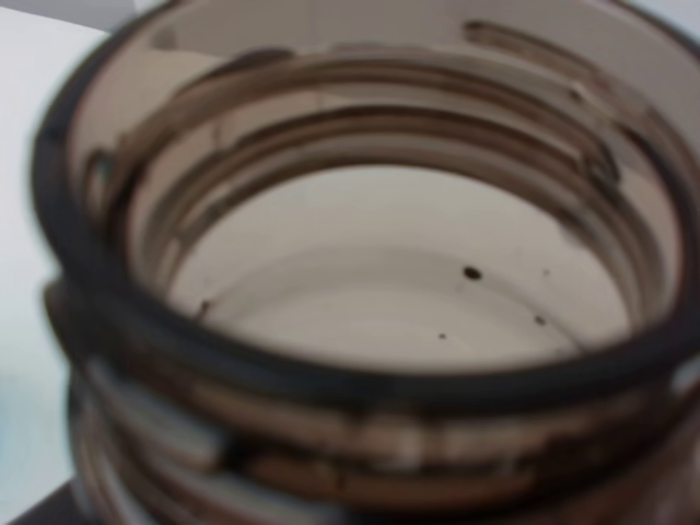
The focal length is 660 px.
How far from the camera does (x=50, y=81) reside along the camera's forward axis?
0.39 meters

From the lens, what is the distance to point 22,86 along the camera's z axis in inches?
15.01

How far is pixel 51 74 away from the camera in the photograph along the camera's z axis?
39.2 centimetres

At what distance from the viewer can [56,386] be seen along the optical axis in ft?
0.88

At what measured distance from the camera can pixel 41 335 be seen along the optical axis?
281mm

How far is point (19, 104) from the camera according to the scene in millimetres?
372

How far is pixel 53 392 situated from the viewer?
0.27 meters

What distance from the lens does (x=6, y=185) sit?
333mm
